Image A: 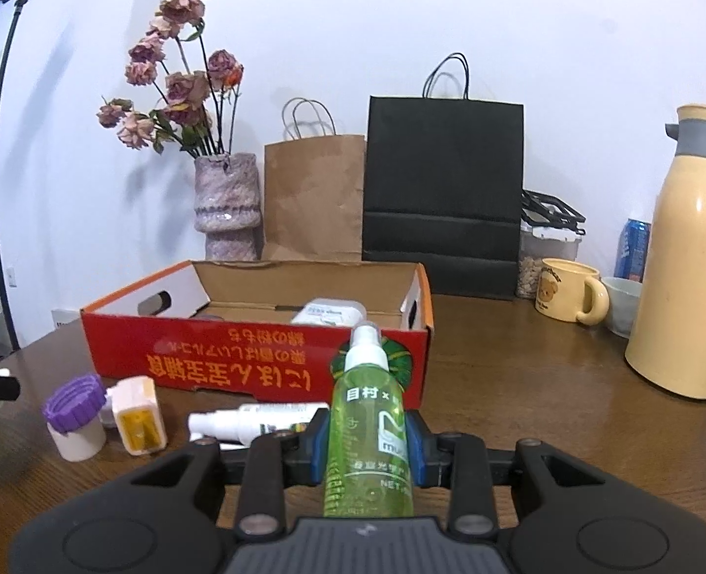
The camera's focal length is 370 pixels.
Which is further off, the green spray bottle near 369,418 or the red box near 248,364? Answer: the red box
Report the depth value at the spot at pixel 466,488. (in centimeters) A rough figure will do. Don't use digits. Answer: six centimetres
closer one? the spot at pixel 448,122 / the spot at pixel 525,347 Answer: the spot at pixel 525,347
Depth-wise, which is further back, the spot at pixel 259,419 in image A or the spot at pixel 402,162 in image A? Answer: the spot at pixel 402,162 in image A
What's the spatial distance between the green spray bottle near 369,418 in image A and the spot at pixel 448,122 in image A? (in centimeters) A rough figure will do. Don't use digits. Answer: fifty-five centimetres
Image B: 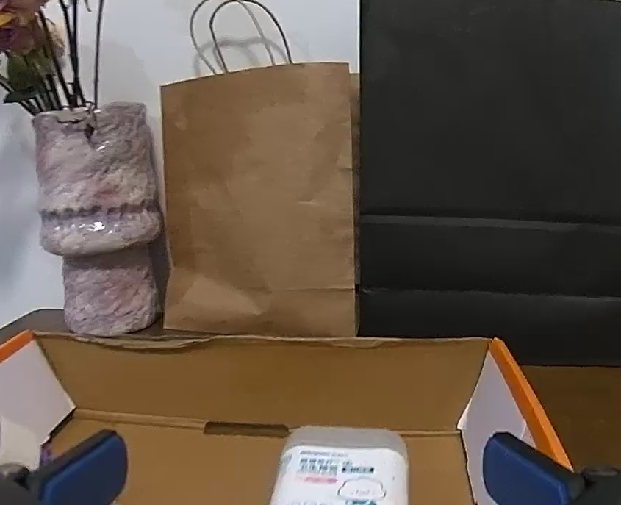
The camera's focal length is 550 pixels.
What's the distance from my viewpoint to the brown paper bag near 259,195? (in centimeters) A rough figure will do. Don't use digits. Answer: fifty-four centimetres
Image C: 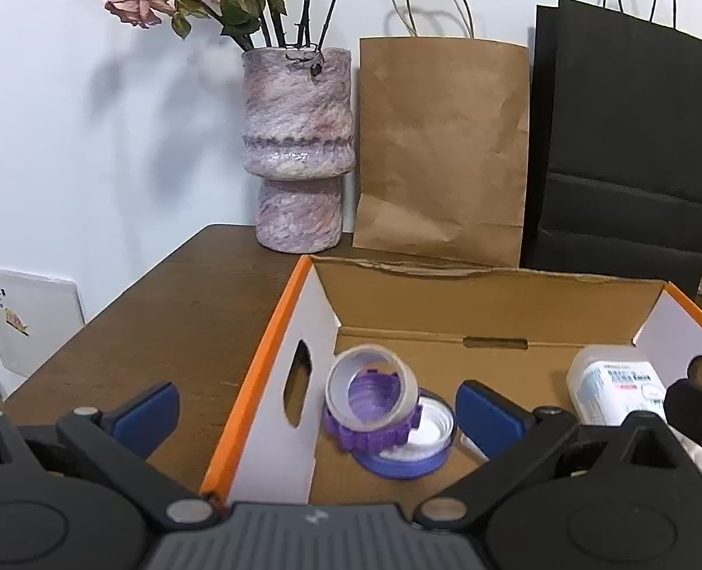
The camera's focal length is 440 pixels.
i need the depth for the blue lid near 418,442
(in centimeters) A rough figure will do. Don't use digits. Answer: twenty-four centimetres
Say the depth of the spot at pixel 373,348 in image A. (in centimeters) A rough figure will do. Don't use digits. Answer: seventeen centimetres
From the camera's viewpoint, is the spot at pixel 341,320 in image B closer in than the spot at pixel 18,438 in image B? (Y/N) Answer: N
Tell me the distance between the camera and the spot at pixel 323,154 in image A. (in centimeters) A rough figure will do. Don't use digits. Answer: sixty-five centimetres
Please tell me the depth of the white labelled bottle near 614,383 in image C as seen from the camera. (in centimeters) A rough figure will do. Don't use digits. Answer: twenty-five centimetres
